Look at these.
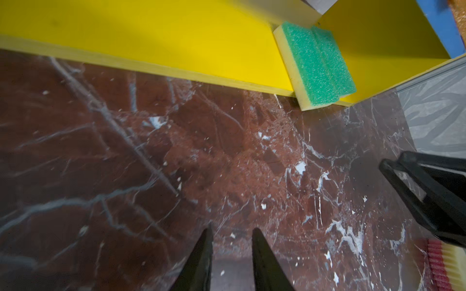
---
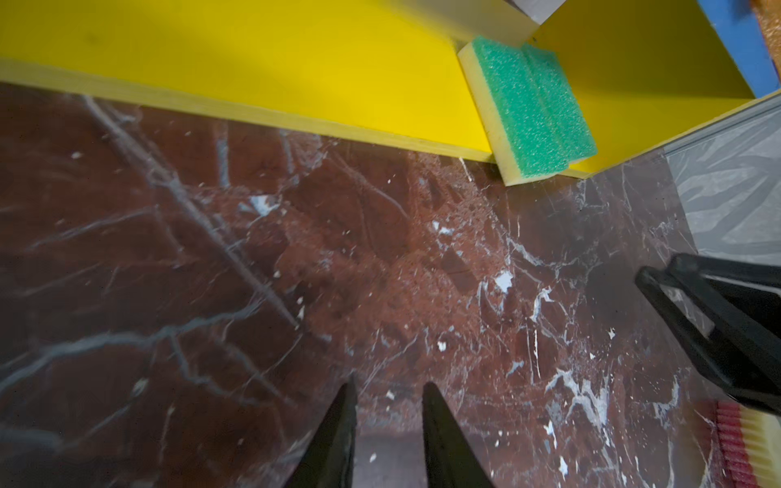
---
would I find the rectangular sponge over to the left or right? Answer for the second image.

right

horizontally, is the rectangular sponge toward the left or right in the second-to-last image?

right

